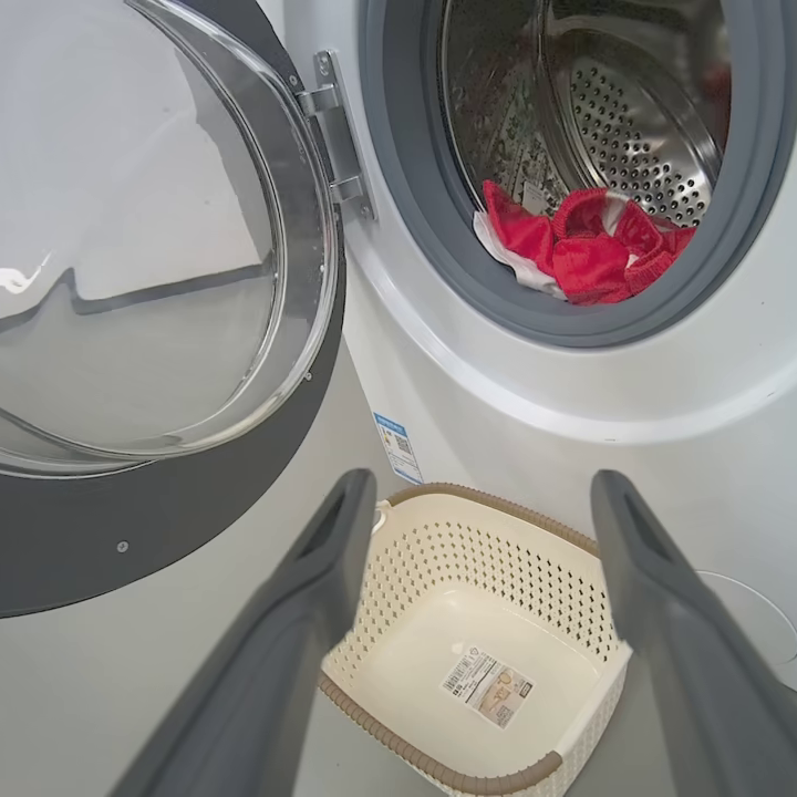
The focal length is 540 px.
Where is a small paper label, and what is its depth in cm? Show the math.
Location: (488, 684)
Endpoints: (458, 664), (520, 707)
Size in pixels = √((520 − 458)² + (707 − 664)²) = 75 px
Physical size ≈ 7.0 cm
Distance from the camera = focal length × physical size ÷ size in pixels = 540 × 7.0 ÷ 75 = 50.4 cm
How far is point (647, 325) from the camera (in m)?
0.368
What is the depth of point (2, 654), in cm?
60.4
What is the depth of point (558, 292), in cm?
47.4
